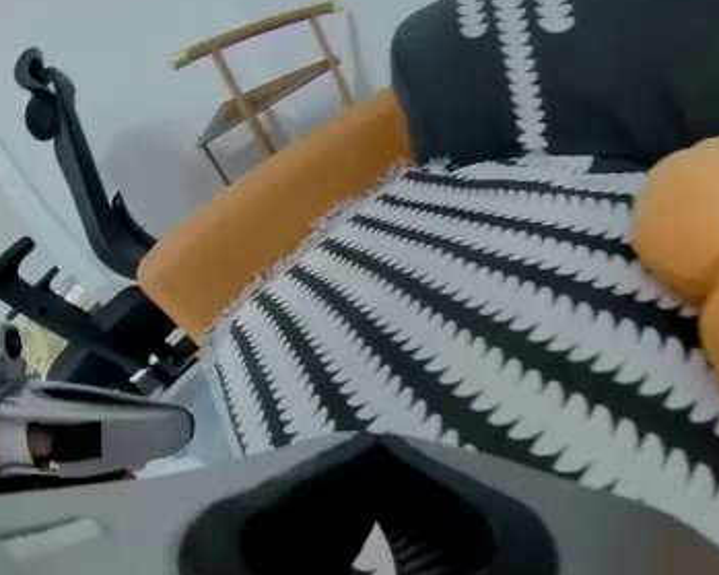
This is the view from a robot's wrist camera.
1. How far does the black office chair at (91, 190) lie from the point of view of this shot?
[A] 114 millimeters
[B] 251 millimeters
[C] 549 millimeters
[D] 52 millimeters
C
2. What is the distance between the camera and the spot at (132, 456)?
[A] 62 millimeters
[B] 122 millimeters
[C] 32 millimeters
B
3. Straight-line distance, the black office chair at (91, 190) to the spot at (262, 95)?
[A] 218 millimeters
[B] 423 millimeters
B
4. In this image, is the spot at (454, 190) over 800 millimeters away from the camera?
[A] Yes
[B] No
B
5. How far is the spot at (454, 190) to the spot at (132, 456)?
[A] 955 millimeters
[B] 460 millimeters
B
